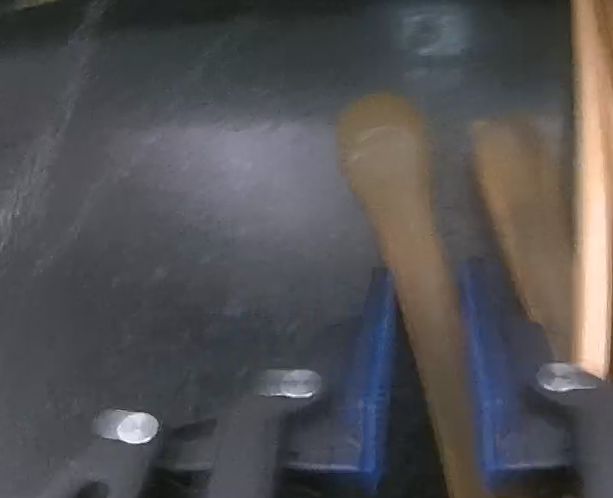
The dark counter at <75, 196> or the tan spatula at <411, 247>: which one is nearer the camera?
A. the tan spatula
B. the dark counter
A
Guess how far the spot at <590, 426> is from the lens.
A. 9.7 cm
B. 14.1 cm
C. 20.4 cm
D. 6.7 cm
D
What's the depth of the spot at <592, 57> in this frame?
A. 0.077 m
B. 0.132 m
B
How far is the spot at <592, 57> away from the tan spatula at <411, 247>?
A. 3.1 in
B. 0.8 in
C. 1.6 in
A
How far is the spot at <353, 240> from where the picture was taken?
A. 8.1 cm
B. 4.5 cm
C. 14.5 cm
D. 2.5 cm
C
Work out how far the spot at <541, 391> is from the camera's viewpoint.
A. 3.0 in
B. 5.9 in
A
